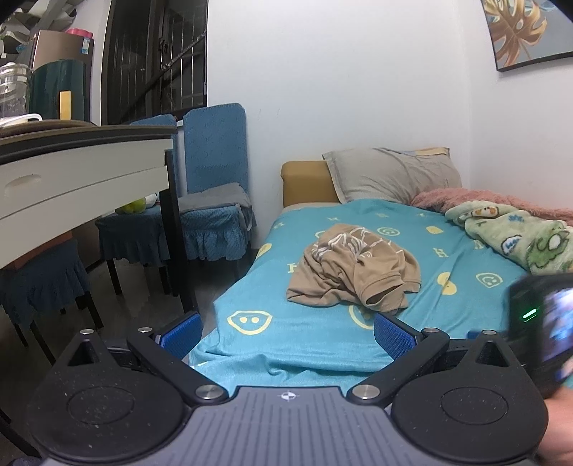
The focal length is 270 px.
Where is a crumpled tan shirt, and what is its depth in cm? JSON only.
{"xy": [354, 269], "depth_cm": 48.0}
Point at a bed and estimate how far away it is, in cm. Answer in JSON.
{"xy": [447, 322], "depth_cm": 38.4}
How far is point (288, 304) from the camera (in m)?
0.487
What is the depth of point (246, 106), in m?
1.353
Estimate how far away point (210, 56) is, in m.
1.255
